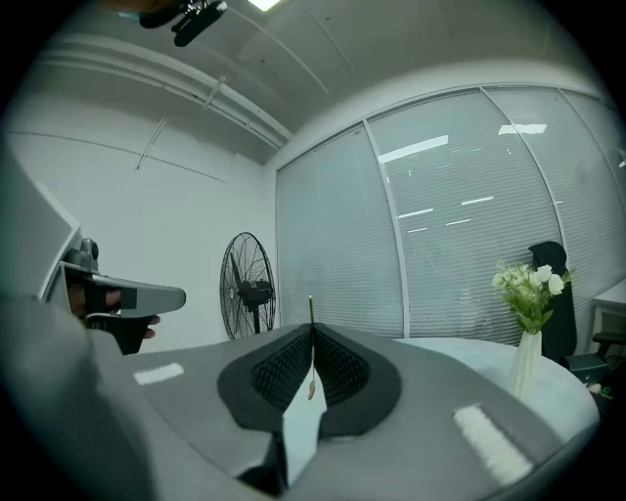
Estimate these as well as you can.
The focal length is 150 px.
How far into the scene is the surface at (413, 291), counting from the camera? Use meters. Number only.

0.72

How far into the scene is the surface at (201, 153), counting from the camera? Use meters. Number only.

1.19

How far into the scene is the surface at (303, 387), counting from the camera? Use meters. Number only.

0.40

How far into the scene is the surface at (435, 148), counting from the camera? Use meters. Number only.

0.66

How far into the scene is the surface at (341, 315), counting from the camera? Use meters. Number only.

0.97

